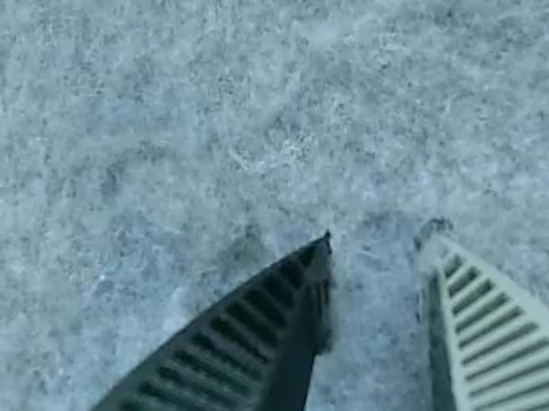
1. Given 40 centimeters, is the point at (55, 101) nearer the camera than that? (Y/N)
Y
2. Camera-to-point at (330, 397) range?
13.8 centimeters
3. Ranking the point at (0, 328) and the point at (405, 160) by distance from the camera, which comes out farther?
the point at (0, 328)
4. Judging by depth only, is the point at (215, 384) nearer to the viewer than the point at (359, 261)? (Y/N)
Y
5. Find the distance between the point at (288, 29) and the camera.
13.7 centimeters
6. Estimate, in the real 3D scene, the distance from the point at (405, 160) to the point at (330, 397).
4.7 centimeters
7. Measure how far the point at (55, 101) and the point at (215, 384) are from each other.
9.6 centimeters
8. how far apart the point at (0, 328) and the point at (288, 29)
10.0 centimeters
